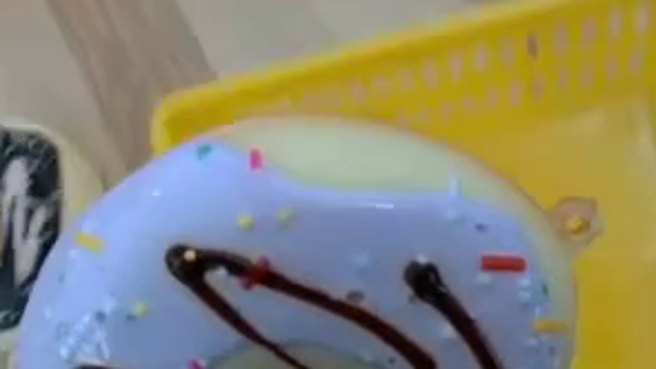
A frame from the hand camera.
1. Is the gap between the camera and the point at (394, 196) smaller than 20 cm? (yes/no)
yes
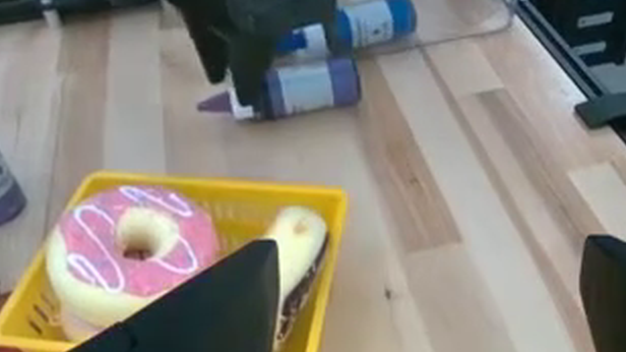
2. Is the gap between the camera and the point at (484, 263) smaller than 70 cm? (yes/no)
yes
